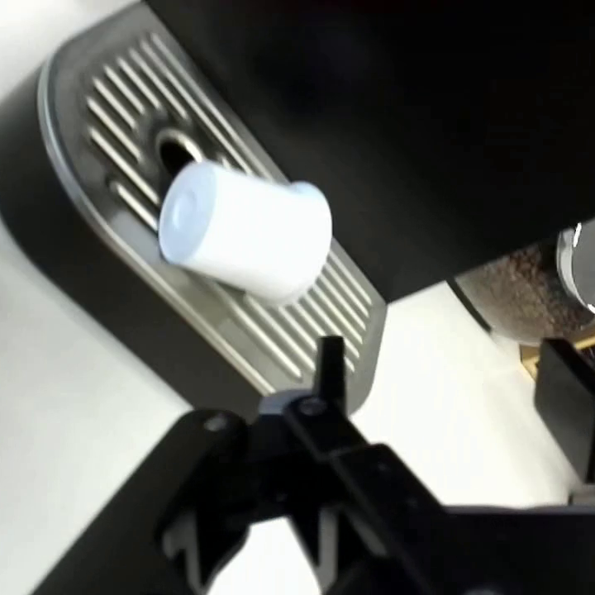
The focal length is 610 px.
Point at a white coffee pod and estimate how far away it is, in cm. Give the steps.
Location: (246, 236)
Opposite edges: (167, 192), (326, 260)
Span in pixels = √((326 - 167)² + (260 - 192)²) = 173 px
Actual span ≈ 6.4 cm
Depth = focal length × actual span / span in pixels = 610 × 6.4 / 173 = 22.6 cm
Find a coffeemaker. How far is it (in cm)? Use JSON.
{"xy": [113, 92], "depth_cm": 22.6}
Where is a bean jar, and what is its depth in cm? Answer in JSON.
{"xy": [514, 293], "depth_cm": 55.6}
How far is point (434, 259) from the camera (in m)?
0.332
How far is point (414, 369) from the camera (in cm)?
46.6
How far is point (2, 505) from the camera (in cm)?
18.4
